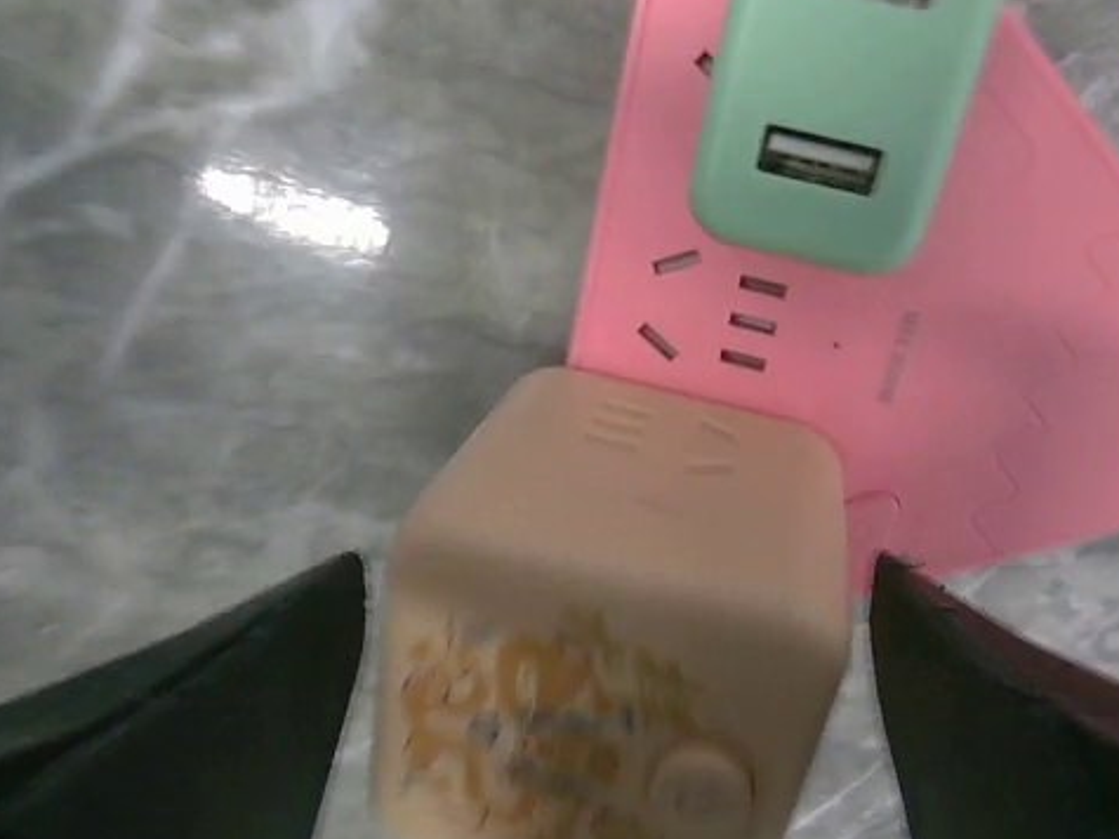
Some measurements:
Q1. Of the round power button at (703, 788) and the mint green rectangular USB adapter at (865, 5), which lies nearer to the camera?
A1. Pretty sure it's the mint green rectangular USB adapter.

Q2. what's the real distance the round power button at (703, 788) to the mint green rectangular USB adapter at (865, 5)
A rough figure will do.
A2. Close to 9 cm.

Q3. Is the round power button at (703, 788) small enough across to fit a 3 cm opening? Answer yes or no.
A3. yes

